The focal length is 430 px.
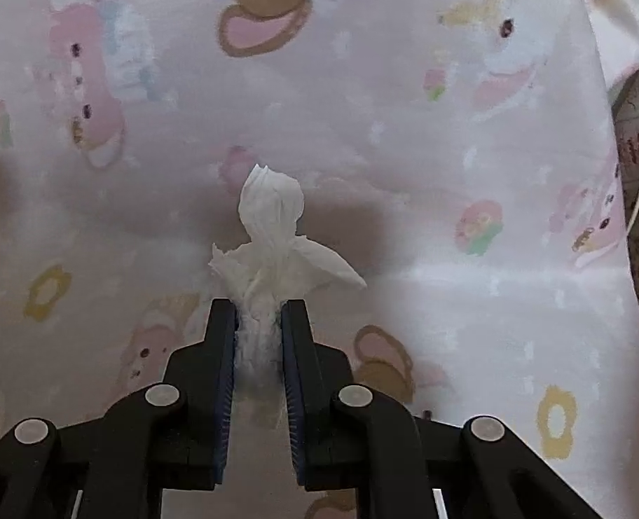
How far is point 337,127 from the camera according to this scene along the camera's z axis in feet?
0.548

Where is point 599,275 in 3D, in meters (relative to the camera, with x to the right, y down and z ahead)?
(0.163, 0.015, 0.212)

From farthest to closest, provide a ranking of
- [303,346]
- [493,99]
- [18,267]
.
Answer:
1. [18,267]
2. [493,99]
3. [303,346]

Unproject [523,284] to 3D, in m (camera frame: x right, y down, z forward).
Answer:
(0.109, 0.016, 0.212)

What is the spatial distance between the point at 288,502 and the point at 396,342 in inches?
3.38

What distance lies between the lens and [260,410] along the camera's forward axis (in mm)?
127

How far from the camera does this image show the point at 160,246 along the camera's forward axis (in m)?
0.214

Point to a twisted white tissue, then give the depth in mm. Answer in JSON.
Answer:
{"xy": [270, 231], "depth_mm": 149}

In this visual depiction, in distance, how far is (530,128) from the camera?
0.162 meters

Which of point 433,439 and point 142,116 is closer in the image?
point 433,439

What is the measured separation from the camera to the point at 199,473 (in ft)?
0.216

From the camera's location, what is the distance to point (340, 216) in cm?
20.1

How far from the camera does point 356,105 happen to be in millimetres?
159

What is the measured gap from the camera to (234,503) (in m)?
0.151

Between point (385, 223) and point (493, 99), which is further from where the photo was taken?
point (385, 223)

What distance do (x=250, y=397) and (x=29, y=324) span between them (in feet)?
0.465

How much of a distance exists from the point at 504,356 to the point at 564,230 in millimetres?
70

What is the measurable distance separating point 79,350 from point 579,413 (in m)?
0.243
